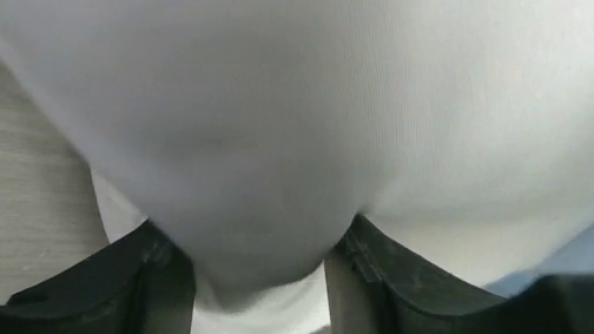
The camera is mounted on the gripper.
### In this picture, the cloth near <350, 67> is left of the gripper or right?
right

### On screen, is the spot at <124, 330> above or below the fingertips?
below

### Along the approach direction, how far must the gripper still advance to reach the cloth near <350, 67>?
1.5 cm

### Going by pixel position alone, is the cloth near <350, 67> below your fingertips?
no

